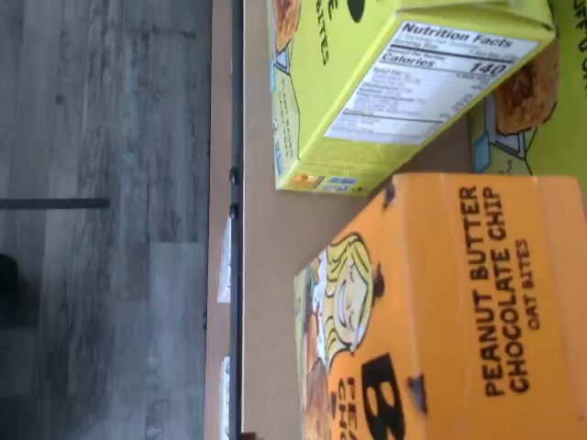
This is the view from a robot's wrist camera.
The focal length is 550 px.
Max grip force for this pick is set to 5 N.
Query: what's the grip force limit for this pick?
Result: 5 N
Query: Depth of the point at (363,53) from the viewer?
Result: 6.4 inches.
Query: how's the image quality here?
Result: A bit soft and blurry, but usable
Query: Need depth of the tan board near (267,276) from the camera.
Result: 10.4 inches.
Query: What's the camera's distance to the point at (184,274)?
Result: 36.7 inches.
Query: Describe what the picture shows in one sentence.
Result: An orange snack box and some yellow-green boxes sit on a tan surface, with a grey wood-plank floor visible to the left.
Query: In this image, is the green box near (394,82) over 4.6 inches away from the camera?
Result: Yep.
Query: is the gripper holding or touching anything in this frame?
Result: No grip is clearly visible, so I can't tell that it's holding or touching anything.
